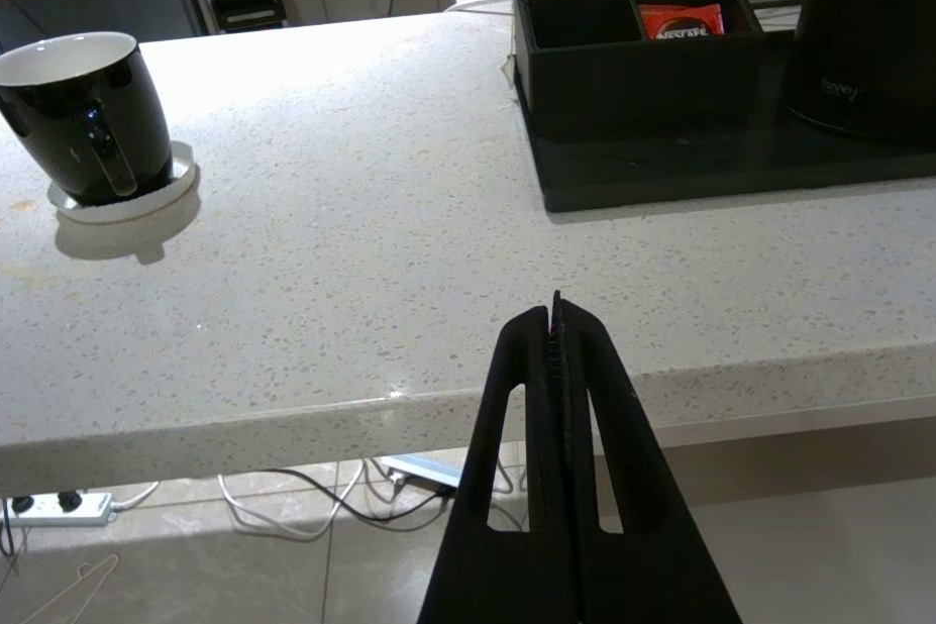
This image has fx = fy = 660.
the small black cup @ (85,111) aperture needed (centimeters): 8.1
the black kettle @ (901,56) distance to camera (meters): 0.388
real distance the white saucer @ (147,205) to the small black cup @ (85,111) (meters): 0.060
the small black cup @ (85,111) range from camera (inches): 14.7
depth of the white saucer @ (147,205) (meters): 0.407
